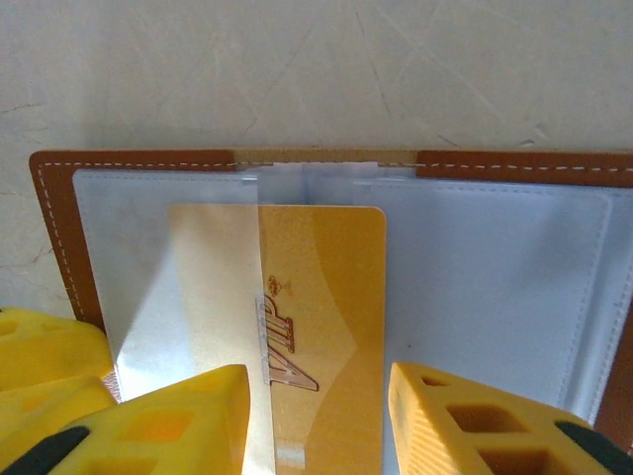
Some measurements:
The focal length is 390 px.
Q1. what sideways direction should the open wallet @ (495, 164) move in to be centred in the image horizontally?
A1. Left

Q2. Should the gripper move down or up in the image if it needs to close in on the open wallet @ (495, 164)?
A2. Up

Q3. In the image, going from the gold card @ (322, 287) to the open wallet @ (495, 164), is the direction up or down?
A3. Up

